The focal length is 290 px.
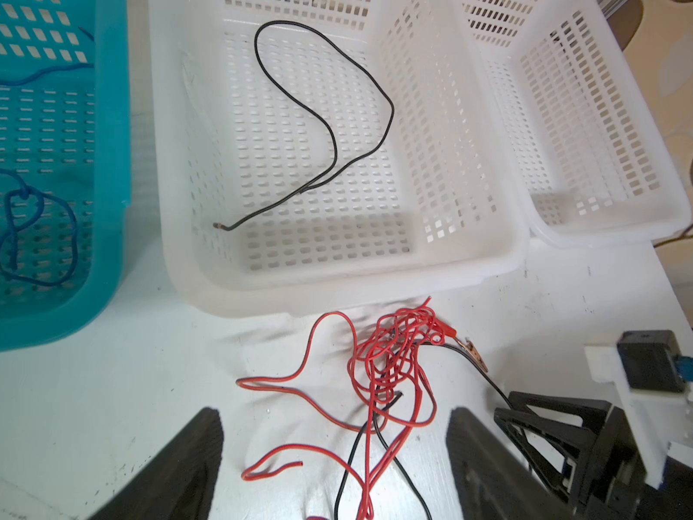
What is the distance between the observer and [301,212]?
28.9cm

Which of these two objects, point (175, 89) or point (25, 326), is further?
point (175, 89)

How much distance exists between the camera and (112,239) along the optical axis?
14.0cm

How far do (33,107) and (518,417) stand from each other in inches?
19.47

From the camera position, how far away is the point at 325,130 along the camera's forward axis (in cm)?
31.9

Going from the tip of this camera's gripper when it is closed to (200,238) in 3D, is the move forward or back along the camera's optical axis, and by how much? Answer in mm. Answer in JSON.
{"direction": "forward", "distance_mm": 78}

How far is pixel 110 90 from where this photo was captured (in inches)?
6.18

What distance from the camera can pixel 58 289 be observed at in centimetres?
20.8

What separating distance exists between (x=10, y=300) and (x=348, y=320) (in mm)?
257

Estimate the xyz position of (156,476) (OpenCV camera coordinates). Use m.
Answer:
(-0.043, 0.046, 0.064)

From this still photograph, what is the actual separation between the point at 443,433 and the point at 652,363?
168 millimetres

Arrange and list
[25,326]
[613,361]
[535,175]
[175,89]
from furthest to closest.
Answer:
1. [535,175]
2. [613,361]
3. [175,89]
4. [25,326]

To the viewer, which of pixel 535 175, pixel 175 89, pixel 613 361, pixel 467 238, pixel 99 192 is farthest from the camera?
pixel 535 175

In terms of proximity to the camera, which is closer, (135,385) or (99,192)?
(99,192)

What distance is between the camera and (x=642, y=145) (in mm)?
357

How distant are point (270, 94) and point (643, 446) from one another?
41.3 cm

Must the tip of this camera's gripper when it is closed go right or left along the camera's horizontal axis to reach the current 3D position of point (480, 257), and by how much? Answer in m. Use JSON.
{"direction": "right", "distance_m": 0.116}

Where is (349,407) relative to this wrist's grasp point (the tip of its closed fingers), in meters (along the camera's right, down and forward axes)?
(0.006, 0.073, 0.167)

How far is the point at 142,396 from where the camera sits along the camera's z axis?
0.699 feet

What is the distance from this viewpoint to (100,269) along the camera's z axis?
0.135 m

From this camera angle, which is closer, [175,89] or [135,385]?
[175,89]

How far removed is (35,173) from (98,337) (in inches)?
5.29

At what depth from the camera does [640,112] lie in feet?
1.173

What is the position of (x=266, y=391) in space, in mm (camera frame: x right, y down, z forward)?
(-68, 104, 242)

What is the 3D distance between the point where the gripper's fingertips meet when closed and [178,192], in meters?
0.139

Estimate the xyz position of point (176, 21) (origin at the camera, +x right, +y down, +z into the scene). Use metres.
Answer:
(-0.116, -0.152, 0.193)

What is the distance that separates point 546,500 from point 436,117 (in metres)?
0.301
